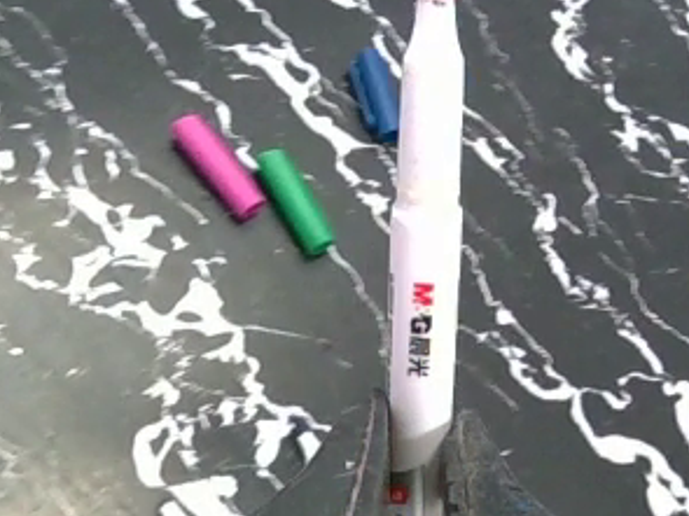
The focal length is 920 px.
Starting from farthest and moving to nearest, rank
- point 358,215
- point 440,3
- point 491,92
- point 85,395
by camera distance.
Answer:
point 491,92, point 358,215, point 85,395, point 440,3

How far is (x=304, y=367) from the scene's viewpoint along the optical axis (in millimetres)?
324

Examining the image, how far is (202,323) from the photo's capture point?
31.9 cm

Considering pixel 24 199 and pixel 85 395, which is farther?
pixel 24 199

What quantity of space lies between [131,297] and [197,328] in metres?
0.024

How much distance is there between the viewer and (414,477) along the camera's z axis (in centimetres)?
13.8

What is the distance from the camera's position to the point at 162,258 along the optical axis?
0.325 metres

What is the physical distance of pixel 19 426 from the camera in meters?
0.283

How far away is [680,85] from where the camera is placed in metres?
0.478

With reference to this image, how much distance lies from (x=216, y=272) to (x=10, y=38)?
0.113 meters

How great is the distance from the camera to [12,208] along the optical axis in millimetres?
314

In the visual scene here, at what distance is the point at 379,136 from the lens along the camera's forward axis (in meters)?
0.384

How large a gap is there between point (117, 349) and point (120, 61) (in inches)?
4.58

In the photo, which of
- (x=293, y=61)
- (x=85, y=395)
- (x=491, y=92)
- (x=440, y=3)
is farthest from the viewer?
(x=491, y=92)

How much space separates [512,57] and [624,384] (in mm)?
167

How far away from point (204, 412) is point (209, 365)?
0.017m

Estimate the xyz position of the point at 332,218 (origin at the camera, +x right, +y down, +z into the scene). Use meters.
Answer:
(-0.004, -0.015, 0.358)

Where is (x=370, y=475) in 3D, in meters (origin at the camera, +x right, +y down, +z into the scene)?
(0.003, 0.026, 0.109)

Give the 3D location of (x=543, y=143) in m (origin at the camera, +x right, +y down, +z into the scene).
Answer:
(0.092, -0.052, 0.420)

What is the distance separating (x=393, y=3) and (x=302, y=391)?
19.8 centimetres

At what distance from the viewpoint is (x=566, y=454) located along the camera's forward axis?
346 mm

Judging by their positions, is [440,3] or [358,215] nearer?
[440,3]
